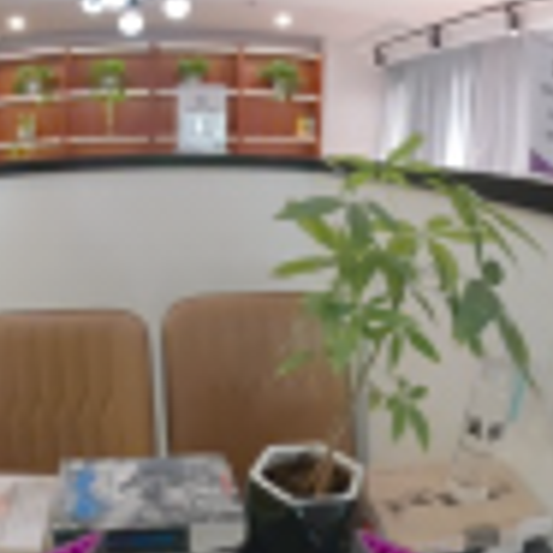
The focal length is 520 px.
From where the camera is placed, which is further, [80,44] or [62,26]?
[80,44]

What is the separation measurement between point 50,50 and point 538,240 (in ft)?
15.728

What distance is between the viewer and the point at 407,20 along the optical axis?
3.522 m

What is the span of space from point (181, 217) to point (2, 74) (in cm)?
391.9

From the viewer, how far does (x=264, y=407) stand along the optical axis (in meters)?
1.118

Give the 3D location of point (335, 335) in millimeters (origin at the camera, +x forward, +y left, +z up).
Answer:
(474, -55, -53)

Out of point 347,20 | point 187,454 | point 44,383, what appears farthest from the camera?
point 347,20

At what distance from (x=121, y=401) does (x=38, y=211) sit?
74.5 cm

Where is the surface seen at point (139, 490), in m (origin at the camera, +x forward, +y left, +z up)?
(0.529, 0.149, -0.236)

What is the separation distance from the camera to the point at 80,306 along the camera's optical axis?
4.957 feet

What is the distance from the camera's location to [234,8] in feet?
11.995

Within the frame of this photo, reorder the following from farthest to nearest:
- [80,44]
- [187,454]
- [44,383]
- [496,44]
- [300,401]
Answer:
[80,44] → [496,44] → [300,401] → [187,454] → [44,383]

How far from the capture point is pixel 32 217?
141.9cm

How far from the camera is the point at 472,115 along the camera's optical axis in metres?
3.285

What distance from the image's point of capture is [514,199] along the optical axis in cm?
66.7

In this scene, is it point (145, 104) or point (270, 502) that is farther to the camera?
point (145, 104)

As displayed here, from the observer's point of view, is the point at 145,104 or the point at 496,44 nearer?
the point at 496,44

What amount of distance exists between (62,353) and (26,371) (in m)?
0.084

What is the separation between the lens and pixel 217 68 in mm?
4632

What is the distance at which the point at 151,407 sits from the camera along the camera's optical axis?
979 mm

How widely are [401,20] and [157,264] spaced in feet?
10.020

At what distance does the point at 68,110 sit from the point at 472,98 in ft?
11.373

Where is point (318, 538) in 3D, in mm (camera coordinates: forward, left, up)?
(491, -49, -268)
